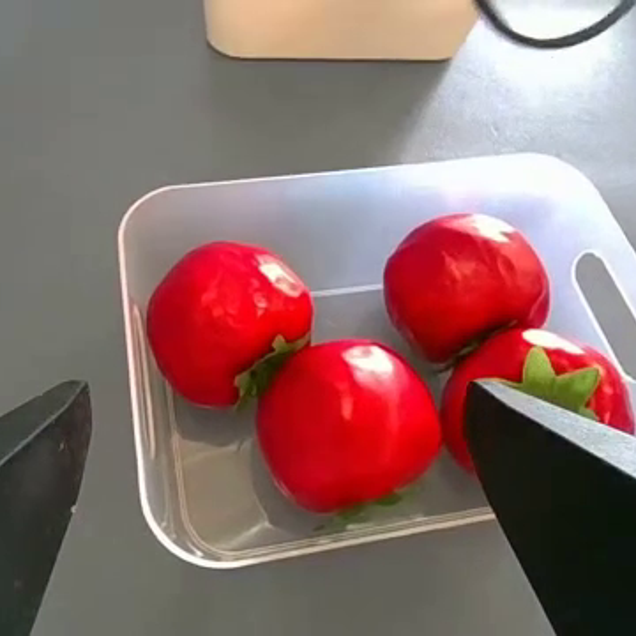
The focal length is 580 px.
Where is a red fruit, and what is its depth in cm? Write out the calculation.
Position in the image: (227, 318)
Edge pixels: (167, 379), (283, 263)
Size in the image = √((283 − 167)² + (379 − 263)²) = 164 px
Real size ≈ 6.6 cm
Distance from the camera = focal length × real size ÷ size in the image = 580 × 6.6 ÷ 164 = 23.3 cm
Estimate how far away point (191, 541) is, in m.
0.24
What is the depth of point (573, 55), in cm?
41.7
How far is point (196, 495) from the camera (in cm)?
24.7
